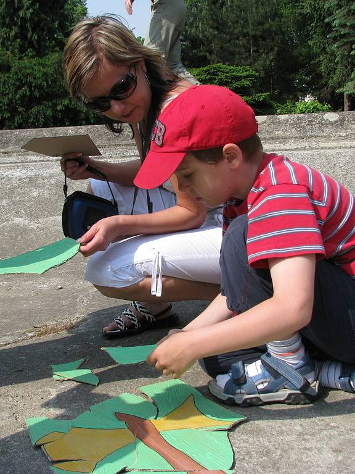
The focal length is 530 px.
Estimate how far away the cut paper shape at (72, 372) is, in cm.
185.9
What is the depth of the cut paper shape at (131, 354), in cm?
187.7
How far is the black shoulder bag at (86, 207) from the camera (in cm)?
220.7
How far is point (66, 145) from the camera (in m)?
2.25
